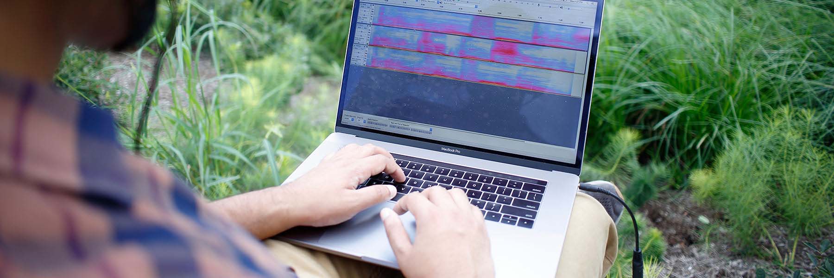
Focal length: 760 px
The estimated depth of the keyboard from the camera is 1.11 meters.
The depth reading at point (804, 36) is 1.62 meters.
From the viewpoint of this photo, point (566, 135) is 1.12 meters away.
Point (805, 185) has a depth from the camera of 1.39 meters.
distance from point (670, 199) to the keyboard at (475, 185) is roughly 0.67 meters
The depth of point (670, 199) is 1.60 meters.
